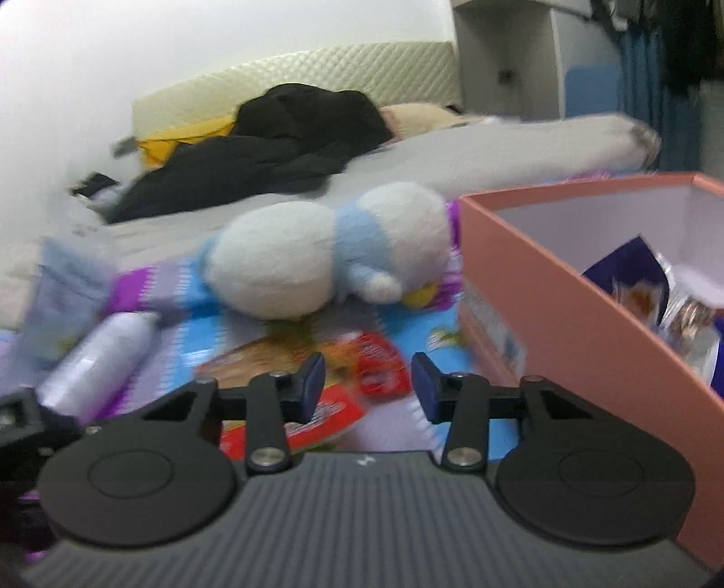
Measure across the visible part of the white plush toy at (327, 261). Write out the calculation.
Physical size ≈ 9.0 cm
Opposite edges: (317, 203), (334, 298)
Size in the image = sqrt((334 - 317)^2 + (298 - 203)^2) = 97 px
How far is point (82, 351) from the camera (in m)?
0.23
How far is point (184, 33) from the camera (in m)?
1.23
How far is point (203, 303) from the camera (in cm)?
33.9
